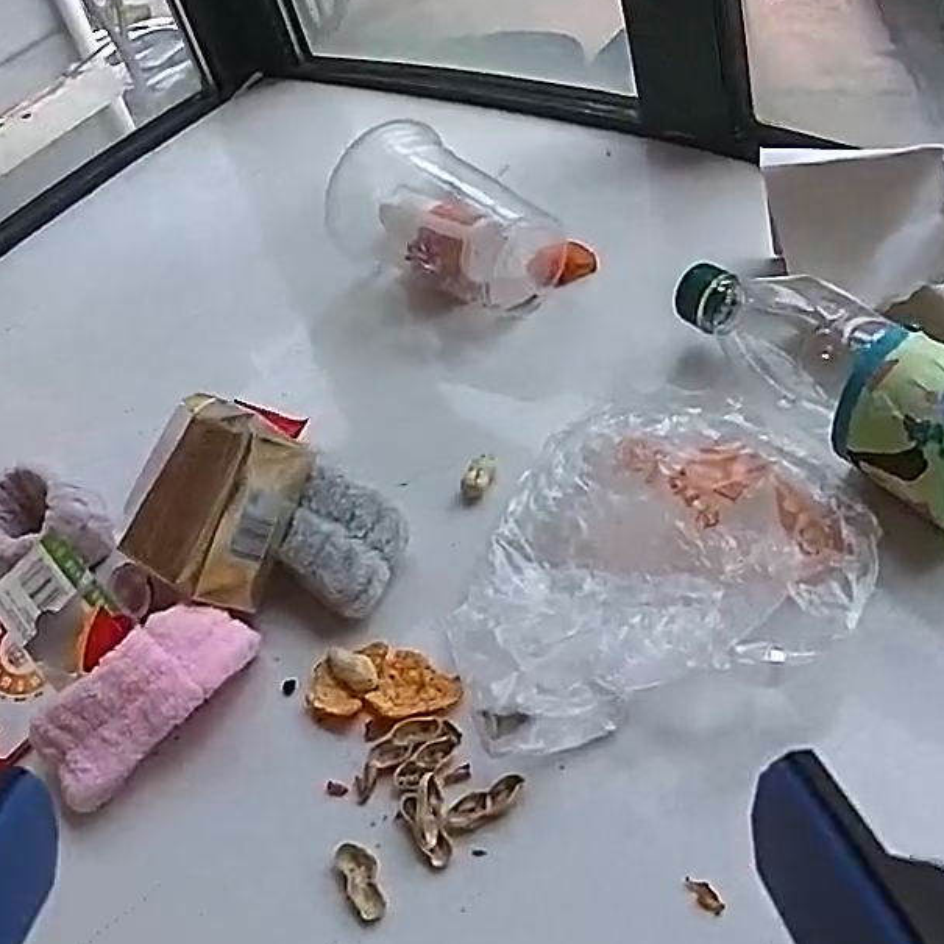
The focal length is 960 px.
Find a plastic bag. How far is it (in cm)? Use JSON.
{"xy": [674, 531], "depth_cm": 37.7}
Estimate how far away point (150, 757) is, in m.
0.40
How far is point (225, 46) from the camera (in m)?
0.86
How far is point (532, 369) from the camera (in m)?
0.50
